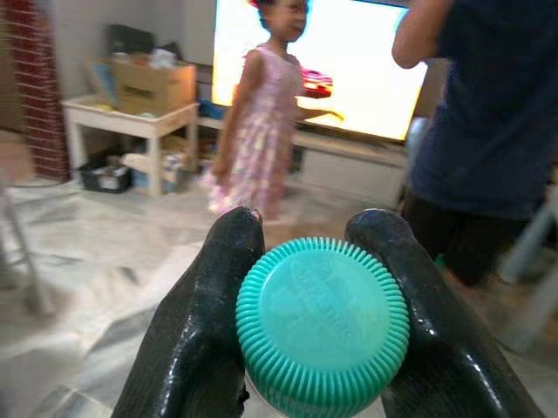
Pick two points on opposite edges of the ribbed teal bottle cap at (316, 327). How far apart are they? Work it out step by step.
Actual size ≈ 3.1 cm
Edges: (237, 327), (409, 327)
Apparent size = 409 − 237 = 172 px
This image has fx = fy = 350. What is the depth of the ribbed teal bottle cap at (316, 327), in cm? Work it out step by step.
Distance = focal length × actual size ÷ apparent size = 350 × 3.1 ÷ 172 = 6.3 cm
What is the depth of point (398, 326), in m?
0.06
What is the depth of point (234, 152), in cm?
114.4
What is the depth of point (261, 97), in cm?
106.4
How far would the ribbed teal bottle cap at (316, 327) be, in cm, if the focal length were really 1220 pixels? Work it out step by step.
Distance = focal length × actual size ÷ apparent size = 1220 × 3.1 ÷ 172 = 22.0 cm
